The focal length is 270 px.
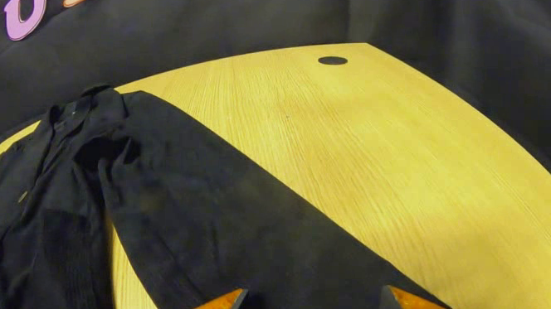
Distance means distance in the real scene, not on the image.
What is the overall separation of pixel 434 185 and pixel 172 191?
21.0cm

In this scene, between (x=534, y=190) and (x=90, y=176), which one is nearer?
(x=534, y=190)

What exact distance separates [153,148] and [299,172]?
0.509ft

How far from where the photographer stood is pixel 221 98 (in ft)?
1.20

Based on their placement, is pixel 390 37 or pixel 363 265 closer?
pixel 363 265

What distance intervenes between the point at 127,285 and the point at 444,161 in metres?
0.28

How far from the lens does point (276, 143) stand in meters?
0.26

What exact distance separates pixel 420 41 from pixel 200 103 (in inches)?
24.32

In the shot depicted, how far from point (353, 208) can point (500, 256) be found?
0.379ft

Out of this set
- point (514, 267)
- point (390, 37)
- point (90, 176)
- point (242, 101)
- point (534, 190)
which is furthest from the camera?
point (390, 37)

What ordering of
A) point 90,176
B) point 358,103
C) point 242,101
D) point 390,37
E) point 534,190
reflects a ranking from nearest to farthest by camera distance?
point 534,190, point 90,176, point 358,103, point 242,101, point 390,37

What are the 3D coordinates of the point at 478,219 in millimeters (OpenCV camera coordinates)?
(148, 46, 155)

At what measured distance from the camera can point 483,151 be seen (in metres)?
0.22

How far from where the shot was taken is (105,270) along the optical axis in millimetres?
156

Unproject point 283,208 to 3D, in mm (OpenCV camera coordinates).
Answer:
(5, 41, 184)

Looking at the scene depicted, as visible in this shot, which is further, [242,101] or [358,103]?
[242,101]

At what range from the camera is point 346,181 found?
204mm

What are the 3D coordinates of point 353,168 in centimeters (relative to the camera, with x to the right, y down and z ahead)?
(6.3, 1.2, 21.5)

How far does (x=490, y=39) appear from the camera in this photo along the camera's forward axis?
0.48 metres

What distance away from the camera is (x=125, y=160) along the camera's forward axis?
255 millimetres

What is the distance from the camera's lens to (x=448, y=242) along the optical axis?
14.4cm

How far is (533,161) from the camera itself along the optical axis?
199 millimetres

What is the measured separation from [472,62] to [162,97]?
748 mm
